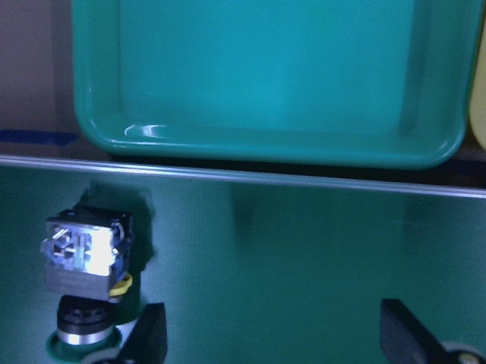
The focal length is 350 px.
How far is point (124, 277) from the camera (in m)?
0.196
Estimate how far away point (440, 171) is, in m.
0.255
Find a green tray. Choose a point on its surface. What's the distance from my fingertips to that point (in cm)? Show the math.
Where the fingertips would meet: pixel (270, 309), depth ≈ 16.0 cm
Green tray: pixel (355, 83), depth ≈ 24.3 cm
Ahead = object depth − fingertip depth = 24.3 − 16.0 = 8.3 cm
Right of the fingertips ≈ 6.4 cm
Down from the fingertips ≈ -12.6 cm
Straight-line distance = √(ahead² + right² + down²) = √(8.3² + 6.4² + (-12.6)²) = 16.4 cm
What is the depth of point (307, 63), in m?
0.242
